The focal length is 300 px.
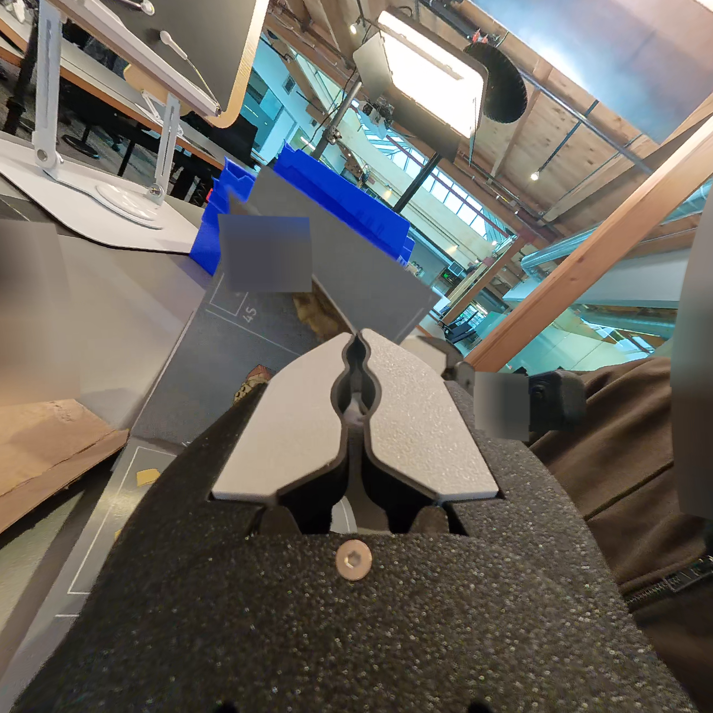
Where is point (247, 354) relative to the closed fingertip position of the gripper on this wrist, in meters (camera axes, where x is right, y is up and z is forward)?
(-0.061, -0.008, 0.025)

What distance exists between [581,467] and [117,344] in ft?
1.449

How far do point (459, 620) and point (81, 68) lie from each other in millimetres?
2130

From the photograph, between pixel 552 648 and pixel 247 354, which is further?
pixel 247 354

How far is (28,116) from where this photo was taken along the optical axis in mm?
2238

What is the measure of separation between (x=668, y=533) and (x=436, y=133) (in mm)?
960

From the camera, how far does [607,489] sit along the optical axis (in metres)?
0.288

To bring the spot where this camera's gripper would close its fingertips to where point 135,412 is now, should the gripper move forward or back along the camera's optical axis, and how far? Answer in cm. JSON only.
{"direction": "forward", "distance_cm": 3.8}

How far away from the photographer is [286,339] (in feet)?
0.532

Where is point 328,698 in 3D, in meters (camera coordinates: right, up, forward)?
(-0.004, -0.042, 0.037)

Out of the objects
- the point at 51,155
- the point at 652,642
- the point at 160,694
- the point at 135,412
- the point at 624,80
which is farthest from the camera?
the point at 624,80

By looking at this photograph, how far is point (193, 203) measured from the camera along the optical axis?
2.030m

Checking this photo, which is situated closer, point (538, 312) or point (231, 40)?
point (231, 40)

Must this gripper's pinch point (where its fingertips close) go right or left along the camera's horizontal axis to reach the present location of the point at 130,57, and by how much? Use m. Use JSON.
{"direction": "left", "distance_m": 0.227}

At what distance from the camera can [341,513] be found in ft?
0.589

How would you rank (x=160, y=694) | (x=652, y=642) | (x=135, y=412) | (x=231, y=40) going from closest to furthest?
(x=160, y=694) → (x=135, y=412) → (x=652, y=642) → (x=231, y=40)

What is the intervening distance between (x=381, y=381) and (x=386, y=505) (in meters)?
0.036

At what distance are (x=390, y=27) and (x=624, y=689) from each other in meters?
0.943

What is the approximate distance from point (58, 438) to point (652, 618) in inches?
15.63

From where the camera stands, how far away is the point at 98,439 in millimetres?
156

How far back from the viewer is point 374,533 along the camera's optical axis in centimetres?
23.8

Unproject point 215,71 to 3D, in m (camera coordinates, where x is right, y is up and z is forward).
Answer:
(-0.189, 0.383, 0.402)

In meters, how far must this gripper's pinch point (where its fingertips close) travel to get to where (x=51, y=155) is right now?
0.390

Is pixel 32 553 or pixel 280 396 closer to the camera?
pixel 280 396

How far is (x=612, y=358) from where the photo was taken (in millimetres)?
3416

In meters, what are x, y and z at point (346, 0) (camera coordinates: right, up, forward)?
(-0.157, 5.469, 4.596)

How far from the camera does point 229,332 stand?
0.163 meters
